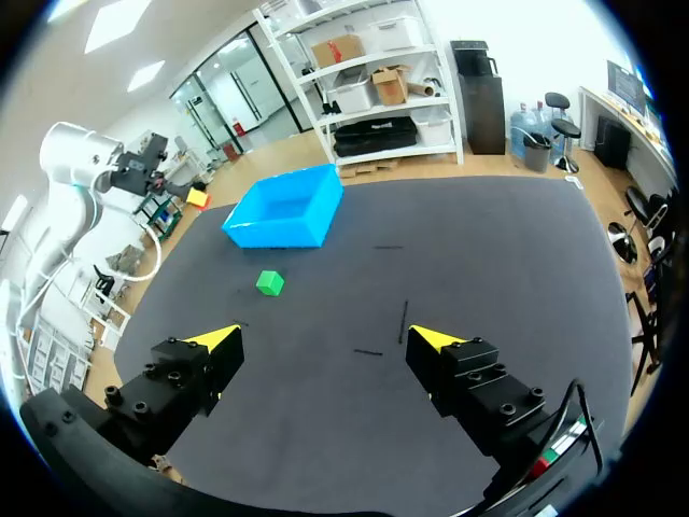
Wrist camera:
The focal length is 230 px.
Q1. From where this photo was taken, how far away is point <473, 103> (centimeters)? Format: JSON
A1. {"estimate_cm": 119.8}

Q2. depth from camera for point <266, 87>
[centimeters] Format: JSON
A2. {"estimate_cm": 296.0}

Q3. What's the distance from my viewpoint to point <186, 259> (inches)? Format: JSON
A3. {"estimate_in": 23.3}

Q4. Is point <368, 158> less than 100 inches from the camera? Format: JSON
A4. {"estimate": true}

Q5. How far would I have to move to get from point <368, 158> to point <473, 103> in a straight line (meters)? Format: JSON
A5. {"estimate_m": 1.013}

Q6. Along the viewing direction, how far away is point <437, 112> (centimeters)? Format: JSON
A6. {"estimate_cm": 145.0}

